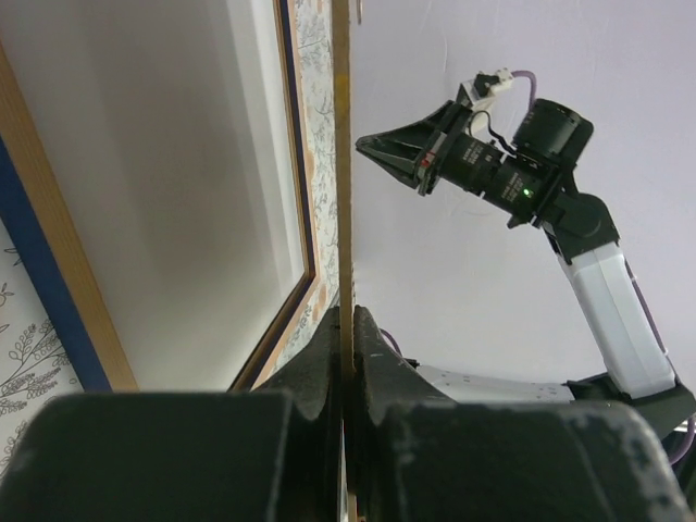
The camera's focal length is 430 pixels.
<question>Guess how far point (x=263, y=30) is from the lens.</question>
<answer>Approximately 39.8 cm</answer>
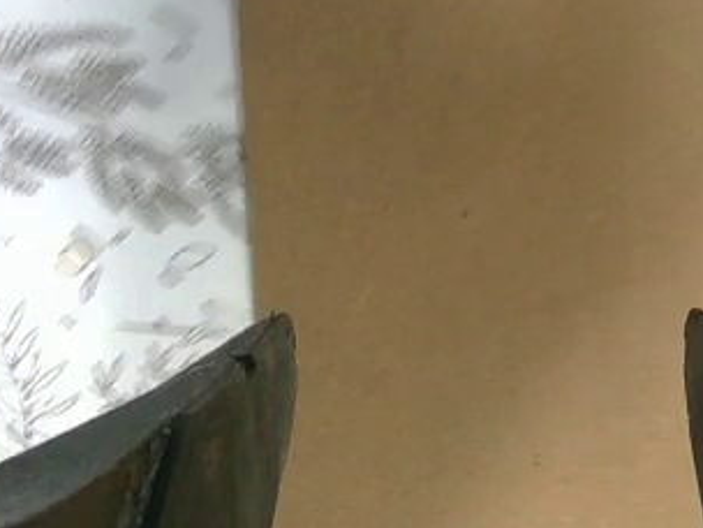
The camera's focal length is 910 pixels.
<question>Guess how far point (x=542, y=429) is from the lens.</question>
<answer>Approximately 21.5 cm</answer>
